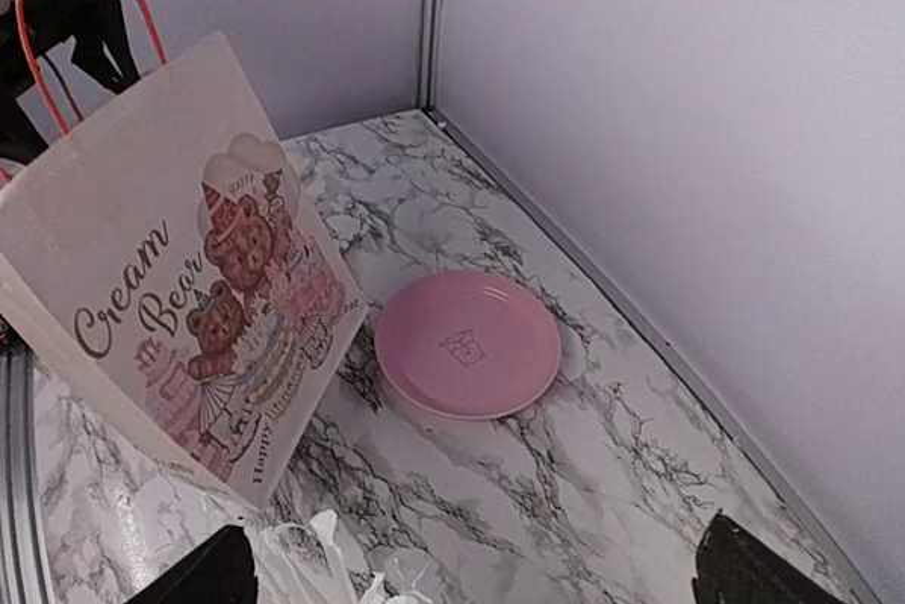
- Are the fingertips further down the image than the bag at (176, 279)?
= yes
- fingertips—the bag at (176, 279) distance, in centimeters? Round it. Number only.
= 27
